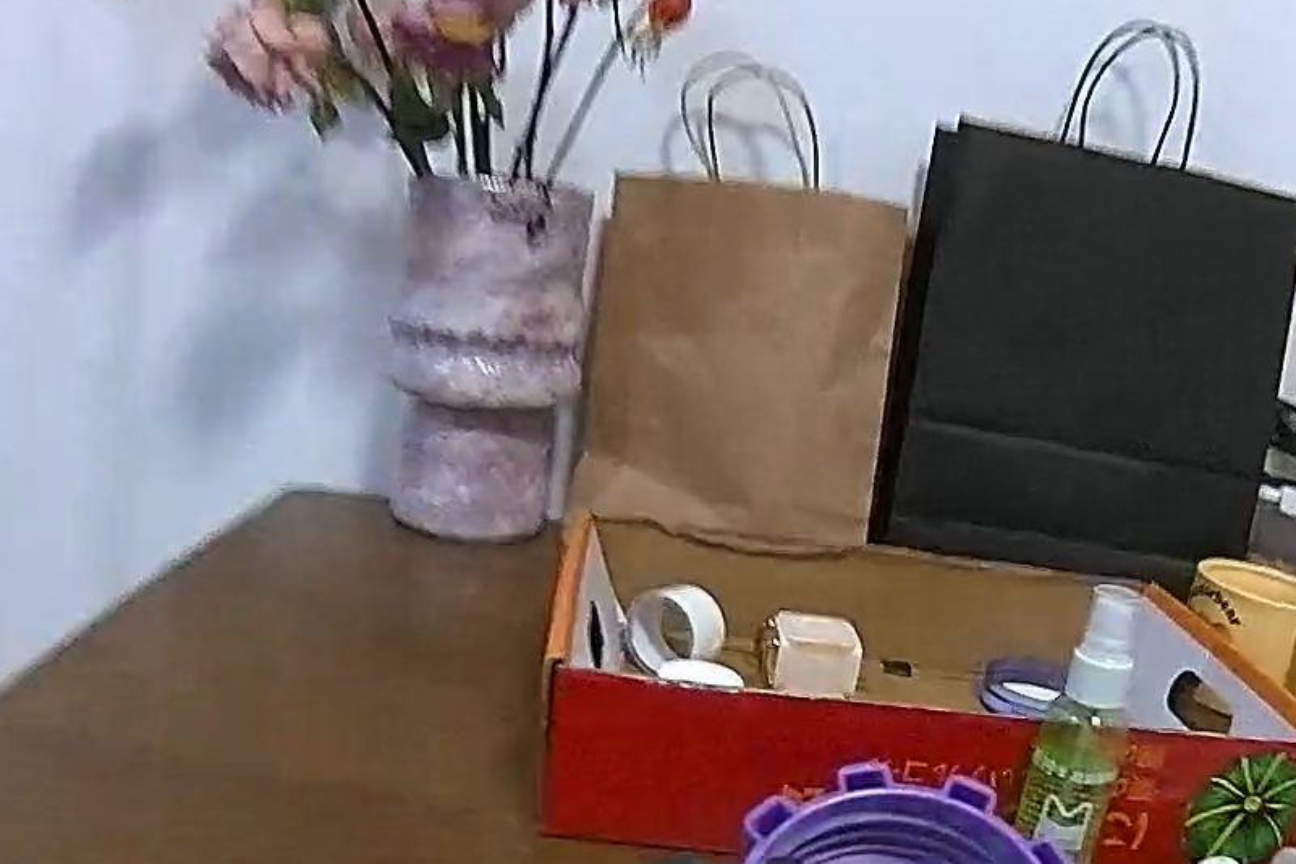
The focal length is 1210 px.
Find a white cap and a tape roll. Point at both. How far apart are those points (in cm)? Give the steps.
White cap: at (1102, 667), depth ≈ 41.0 cm
Tape roll: at (670, 623), depth ≈ 62.8 cm
Gap across the image ≈ 16.2 cm
Depth gap = 62.8 - 41.0 = 21.8 cm
Total distance = sqrt(gap across the image^2 + depth gap^2) = sqrt(16.2^2 + 21.8^2) = 27.2 cm
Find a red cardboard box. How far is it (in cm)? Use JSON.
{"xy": [643, 762], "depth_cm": 43.9}
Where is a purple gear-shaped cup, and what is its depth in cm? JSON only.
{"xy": [895, 856], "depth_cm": 15.4}
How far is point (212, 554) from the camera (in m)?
0.703
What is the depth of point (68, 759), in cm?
43.8
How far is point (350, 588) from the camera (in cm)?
68.6
